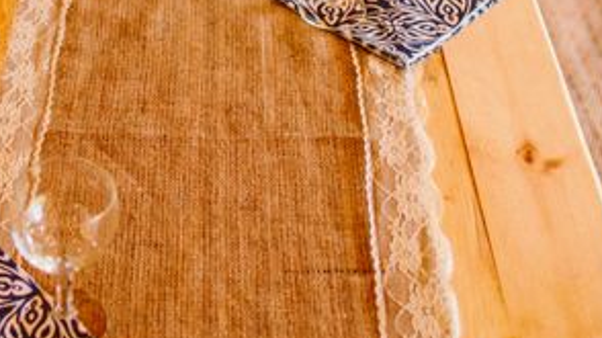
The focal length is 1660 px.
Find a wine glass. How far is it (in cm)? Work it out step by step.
Pixel: (64, 222)
Edges: (60, 316), (74, 158)
Size in pixels = sqrt((74 - 60)^2 + (316 - 158)^2) = 159 px
Actual size: about 13.2 cm
Distance from the camera = focal length * actual size / size in pixels = 1660 * 13.2 / 159 = 137.8 cm
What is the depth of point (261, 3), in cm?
162.6
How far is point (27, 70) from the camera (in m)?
1.548
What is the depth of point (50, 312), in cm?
133.6
